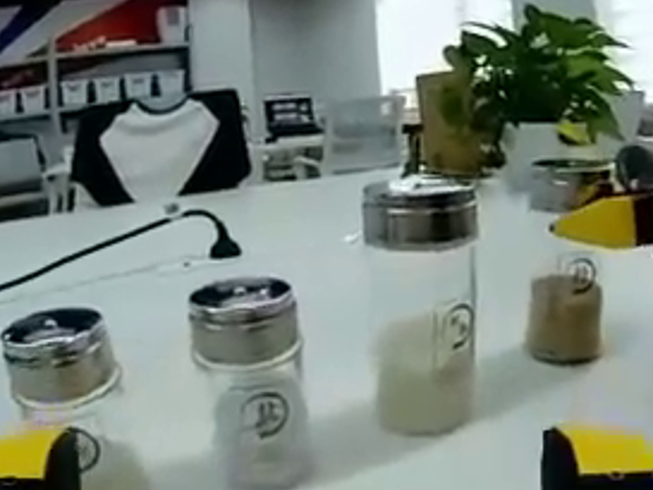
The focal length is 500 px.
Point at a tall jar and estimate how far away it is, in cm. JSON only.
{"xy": [419, 218], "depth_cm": 21.5}
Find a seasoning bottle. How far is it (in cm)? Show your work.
Location: (247, 345)
Edges: (212, 388), (300, 380)
Size in the image = sqrt((300 - 212)^2 + (388 - 380)^2) = 88 px
True size ≈ 3.6 cm
Depth = focal length * true size / size in the image = 500 * 3.6 / 88 = 20.5 cm
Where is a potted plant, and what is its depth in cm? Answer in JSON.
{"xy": [534, 89], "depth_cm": 86.4}
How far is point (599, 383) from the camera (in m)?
0.26
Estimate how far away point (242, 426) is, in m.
0.19
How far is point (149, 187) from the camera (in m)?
1.23
